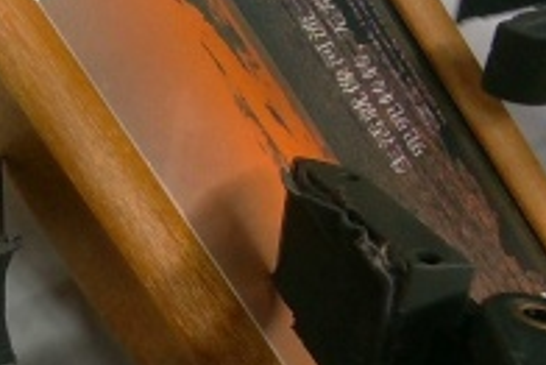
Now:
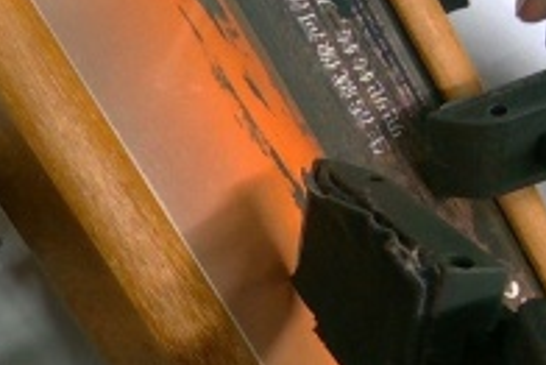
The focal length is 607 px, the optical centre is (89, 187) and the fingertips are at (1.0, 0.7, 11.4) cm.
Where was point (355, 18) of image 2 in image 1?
[372, 43]
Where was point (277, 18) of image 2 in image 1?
[295, 47]
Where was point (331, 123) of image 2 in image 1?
[353, 145]
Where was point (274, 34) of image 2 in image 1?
[293, 63]
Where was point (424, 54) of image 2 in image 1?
[442, 73]
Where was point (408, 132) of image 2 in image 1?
[429, 149]
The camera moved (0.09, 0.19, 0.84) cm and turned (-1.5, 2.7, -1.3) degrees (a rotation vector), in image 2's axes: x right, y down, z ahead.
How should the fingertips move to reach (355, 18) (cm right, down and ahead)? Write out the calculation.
Match in image 1: (372, 43)
Lens distortion: small
Corrected for the turn = (372, 43) rotated by (1.5, -2.7, 1.3) degrees = (343, 35)
Parallax in y = 35 - 18 = 17 px
Pixels from centre = 35 - 187 = -152 px
Depth = (focal length × move down - pixels from centre × move ahead) / parallax = (607 × 0.19 - (-152) × 0.84) / 17 = (115.33 - (-127.68)) / 17 = 243.01 / 17 = 14.3 cm
Right of the camera = (x - centre x) × depth / focal length = (355 - 89) × 14.3 / 607 = 6.3 cm
Down from the camera = (y - centre y) × depth / focal length = (18 - 187) × 14.3 / 607 = -4.0 cm
From the fingertips = (right, down, depth) - fingertips = (6.3, -4.0, 14.3) - (1.0, 0.7, 11.4) = (5.3, -4.7, 2.9) cm
If I closed now, would that point be between the fingertips? no
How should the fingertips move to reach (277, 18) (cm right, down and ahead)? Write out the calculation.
Match in image 1: (295, 47)
Lens distortion: small
Corrected for the turn = (295, 47) rotated by (1.5, -2.7, 1.3) degrees = (268, 37)
Parallax in y = 37 - 18 = 19 px
Pixels from centre = 37 - 187 = -150 px
Depth = (focal length × move down - pixels from centre × move ahead) / parallax = (607 × 0.19 - (-150) × 0.84) / 19 = (115.33 - (-126)) / 19 = 241.33 / 19 = 12.7 cm
Right of the camera = (x - centre x) × depth / focal length = (277 - 89) × 12.7 / 607 = 3.9 cm
Down from the camera = (y - centre y) × depth / focal length = (18 - 187) × 12.7 / 607 = -3.5 cm
From the fingertips = (right, down, depth) - fingertips = (3.9, -3.5, 12.7) - (1.0, 0.7, 11.4) = (2.9, -4.2, 1.3) cm
If I closed now, would that point be between the fingertips? no
